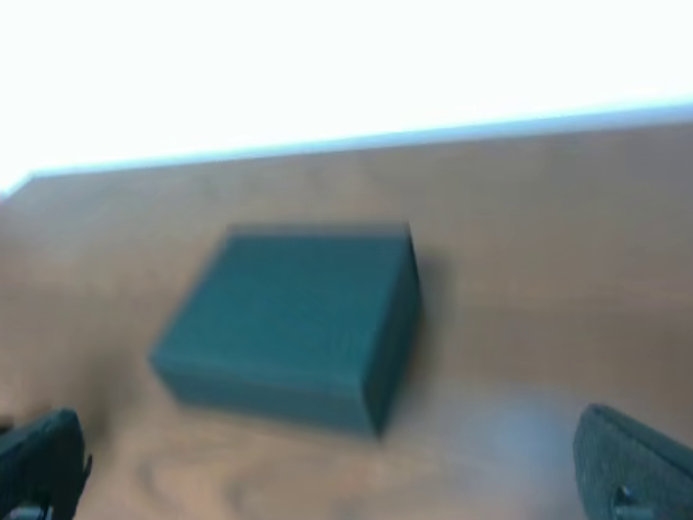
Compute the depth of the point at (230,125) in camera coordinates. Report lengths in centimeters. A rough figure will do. Roughly 91 cm from the viewpoint.
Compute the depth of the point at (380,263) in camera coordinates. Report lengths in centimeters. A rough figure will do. Roughly 46 cm from the viewpoint.
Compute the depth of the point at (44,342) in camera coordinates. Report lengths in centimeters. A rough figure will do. Roughly 61 cm from the viewpoint.
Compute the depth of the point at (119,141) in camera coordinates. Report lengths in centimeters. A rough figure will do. Roughly 101 cm from the viewpoint.
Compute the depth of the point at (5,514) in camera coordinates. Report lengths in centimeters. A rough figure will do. Roughly 7 cm from the viewpoint.
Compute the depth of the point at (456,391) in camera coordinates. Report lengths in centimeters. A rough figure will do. Roughly 44 cm from the viewpoint.
